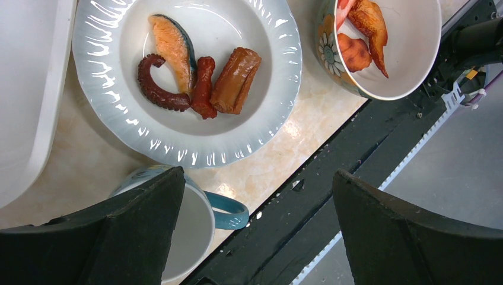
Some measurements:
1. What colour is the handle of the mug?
The mug's handle is blue.
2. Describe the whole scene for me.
A plate with a ribbed rim sits on a pale surface and holds several pieces of what look like toy or real food, including a curled tentacle shape. A mug is below it, a bowl with more food pieces is at the upper right, and part of a white container is at the left edge. Two dark gripper fingers reach in from the bottom.
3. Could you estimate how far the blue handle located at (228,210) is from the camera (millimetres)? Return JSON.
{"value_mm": 240}
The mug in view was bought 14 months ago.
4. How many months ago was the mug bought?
The mug was bought 14 months ago.
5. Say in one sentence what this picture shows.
It shows a gripper's view of a table with food pieces on a plate and in a bowl, next to a mug.
